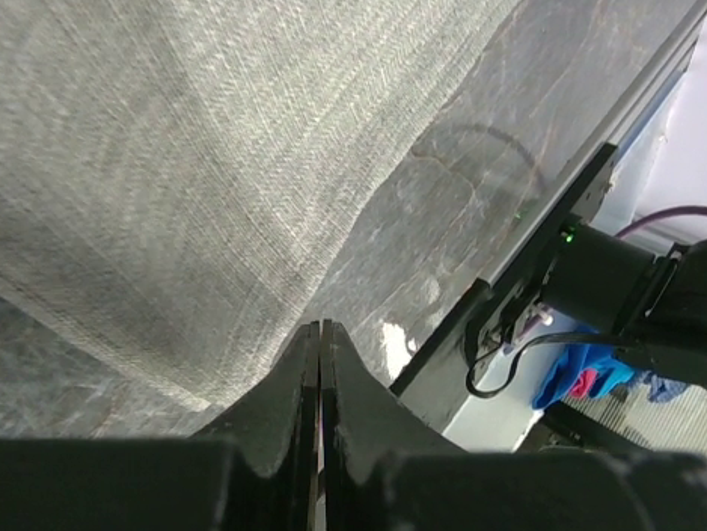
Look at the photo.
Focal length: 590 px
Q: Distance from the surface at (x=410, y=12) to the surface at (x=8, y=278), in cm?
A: approximately 12.4 cm
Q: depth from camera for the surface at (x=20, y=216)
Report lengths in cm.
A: approximately 9.8 cm
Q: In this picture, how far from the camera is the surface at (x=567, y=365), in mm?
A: approximately 747 mm
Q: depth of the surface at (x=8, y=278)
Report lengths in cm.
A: approximately 10.1 cm
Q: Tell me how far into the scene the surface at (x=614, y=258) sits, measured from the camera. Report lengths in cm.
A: approximately 38.1 cm
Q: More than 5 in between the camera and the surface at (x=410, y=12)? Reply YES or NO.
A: YES
